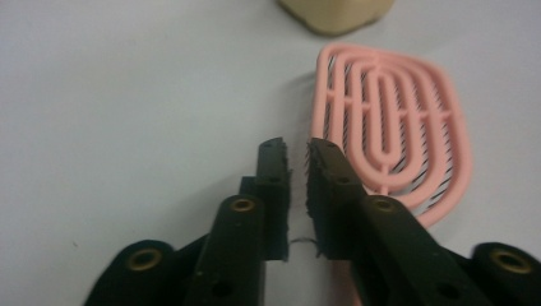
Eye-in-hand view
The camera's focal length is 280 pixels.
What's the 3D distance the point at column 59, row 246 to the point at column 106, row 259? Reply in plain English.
approx 2.3cm

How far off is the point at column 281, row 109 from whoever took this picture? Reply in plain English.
About 17.6cm.

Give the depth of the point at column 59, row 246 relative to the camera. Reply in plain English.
Roughly 12.5cm.

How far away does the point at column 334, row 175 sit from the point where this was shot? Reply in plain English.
About 8.2cm from the camera.

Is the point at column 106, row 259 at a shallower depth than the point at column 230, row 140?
Yes

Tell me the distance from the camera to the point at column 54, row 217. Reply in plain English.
It's 13.1cm away.

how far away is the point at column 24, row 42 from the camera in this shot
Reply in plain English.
Around 19.3cm.

